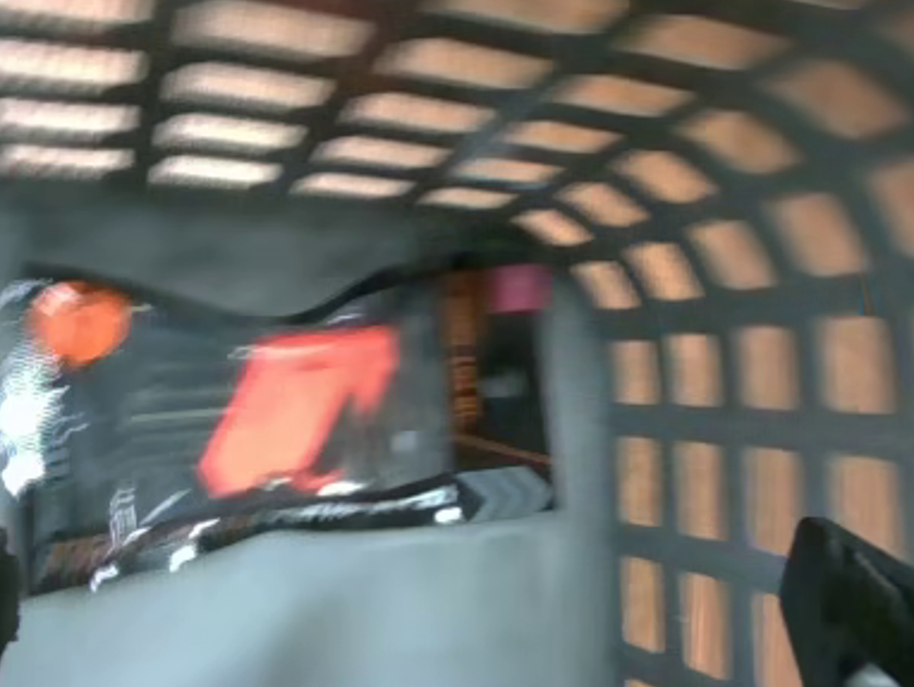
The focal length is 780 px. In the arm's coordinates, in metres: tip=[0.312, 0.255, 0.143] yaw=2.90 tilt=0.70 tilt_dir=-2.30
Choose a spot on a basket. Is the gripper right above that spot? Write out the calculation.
Basket: at (783, 288)
Going straight down, the gripper lands at: (223, 476)
Gap right in the image ~ 0.140 m
Gap up in the image ~ 0.053 m
Image right, in the arm's axes = (cos(yaw), sin(yaw)) = (cos(2.90), sin(2.90)) = (-0.971, 0.239)
Image up, in the arm's axes = (-sin(yaw), cos(yaw)) = (-0.239, -0.971)
Move = gap right * image right + gap up * image up = 0.140 * (-0.971, 0.239) + 0.053 * (-0.239, -0.971) = (-0.149, -0.018) m
New position = tip + move = (0.312, 0.255) + (-0.149, -0.018) = (0.163, 0.237) m
Distance to move = sqrt((-0.149)**2 + (-0.018)**2) = 0.150 m
Lined up (within 0.02 m)? 0.150 >= 0.02, so no
